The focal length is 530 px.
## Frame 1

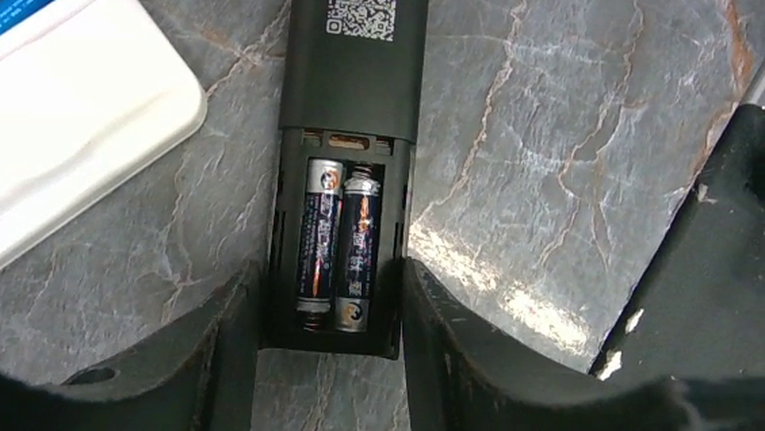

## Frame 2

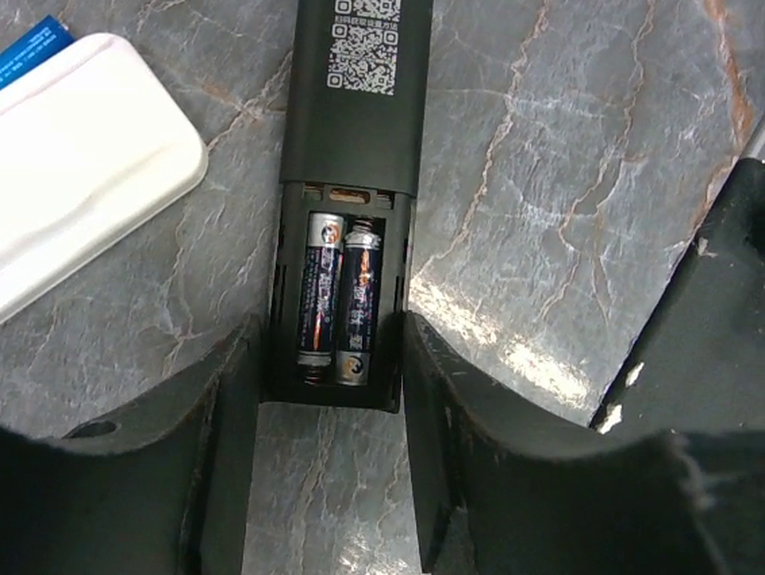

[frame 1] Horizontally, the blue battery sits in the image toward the left.
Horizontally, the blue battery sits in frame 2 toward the left.
